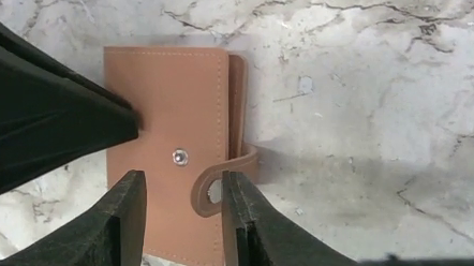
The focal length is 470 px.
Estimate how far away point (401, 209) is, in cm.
19.1
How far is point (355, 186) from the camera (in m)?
0.199
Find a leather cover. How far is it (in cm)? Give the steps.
Pixel: (181, 85)
Endpoints: (181, 47), (181, 263)
Size in pixels = 263 - 47 = 216 px
Physical size ≈ 10.4 cm
Distance = focal length × physical size / size in pixels = 470 × 10.4 / 216 = 22.6 cm
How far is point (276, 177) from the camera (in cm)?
21.7
